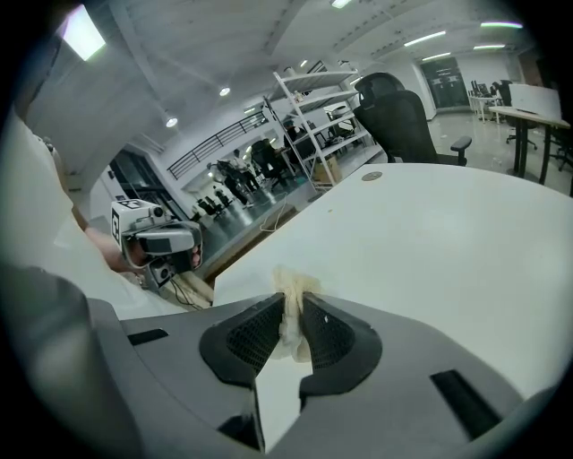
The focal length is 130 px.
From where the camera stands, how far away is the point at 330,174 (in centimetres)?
192.5

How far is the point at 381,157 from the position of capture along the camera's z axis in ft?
8.128

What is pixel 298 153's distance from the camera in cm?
228.5

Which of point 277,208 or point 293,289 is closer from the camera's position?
point 293,289

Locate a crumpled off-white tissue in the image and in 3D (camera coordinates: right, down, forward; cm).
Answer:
[293,291], at (0.1, 5.3, 11.1)

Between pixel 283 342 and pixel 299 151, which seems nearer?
pixel 283 342

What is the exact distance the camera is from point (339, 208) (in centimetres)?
28.8

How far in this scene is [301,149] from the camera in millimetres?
2303

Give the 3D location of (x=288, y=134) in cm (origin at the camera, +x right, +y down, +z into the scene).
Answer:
(-6.0, -168.1, 210.2)

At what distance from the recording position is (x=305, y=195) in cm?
261.0

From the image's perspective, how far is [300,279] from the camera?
120 millimetres

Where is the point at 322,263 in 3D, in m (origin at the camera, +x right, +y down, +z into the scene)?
(0.046, 0.050, 0.198)

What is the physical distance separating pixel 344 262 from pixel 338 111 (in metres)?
3.020

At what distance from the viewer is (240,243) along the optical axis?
2147 millimetres

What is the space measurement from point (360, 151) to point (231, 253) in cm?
354.2

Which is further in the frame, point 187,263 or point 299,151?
point 299,151

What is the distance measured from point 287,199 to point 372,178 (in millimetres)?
2273

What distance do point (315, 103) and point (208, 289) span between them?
305.1cm
